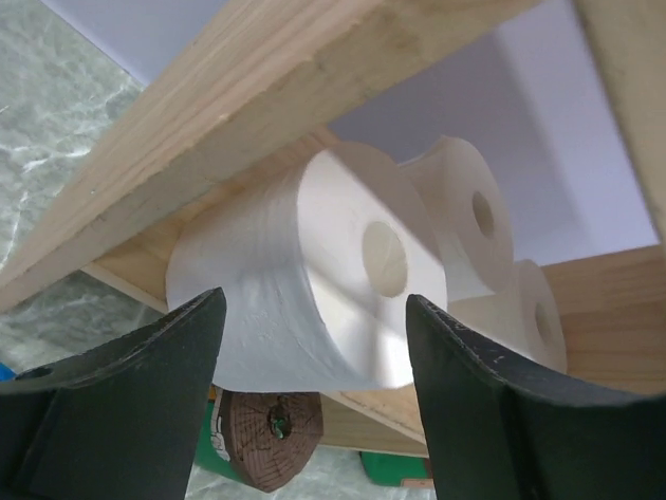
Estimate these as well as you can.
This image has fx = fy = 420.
Is the spot at pixel (x=645, y=285) at less than 0.74 m from the camera?
A. No
B. Yes
B. Yes
Is the spot at pixel (x=128, y=60) at less than 0.25 m from the camera?
A. Yes
B. No
B. No
Is the spot at pixel (x=391, y=116) at less than 0.7 m from the camera?
A. No
B. Yes
B. Yes
Is the spot at pixel (x=354, y=179) at less than 0.4 m from the camera?
A. No
B. Yes
B. Yes
Is the spot at pixel (x=489, y=452) at less than 0.029 m from the camera?
A. Yes
B. No
B. No
